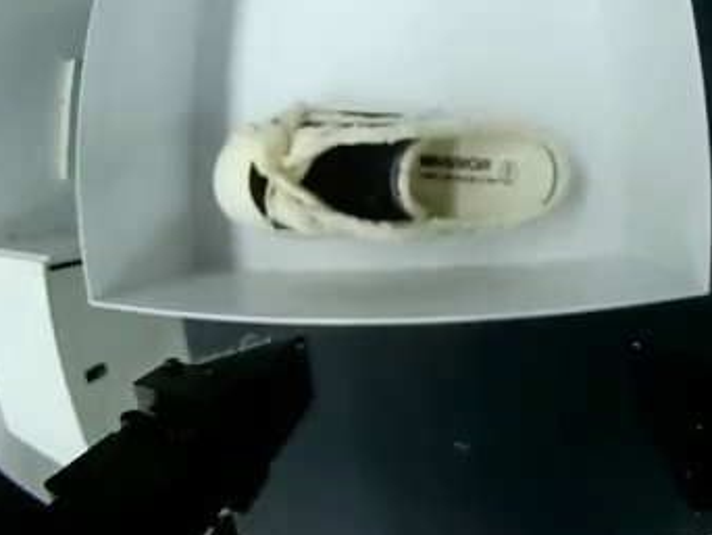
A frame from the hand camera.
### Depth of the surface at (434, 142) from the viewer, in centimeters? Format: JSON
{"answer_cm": 30.1}

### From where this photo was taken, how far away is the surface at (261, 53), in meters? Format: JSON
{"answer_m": 0.347}

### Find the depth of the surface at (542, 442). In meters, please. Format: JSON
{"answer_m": 0.351}

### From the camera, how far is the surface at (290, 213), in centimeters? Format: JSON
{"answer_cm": 28.1}

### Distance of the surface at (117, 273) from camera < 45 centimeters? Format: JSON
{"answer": true}

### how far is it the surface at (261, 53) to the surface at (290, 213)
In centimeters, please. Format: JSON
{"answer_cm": 16.8}

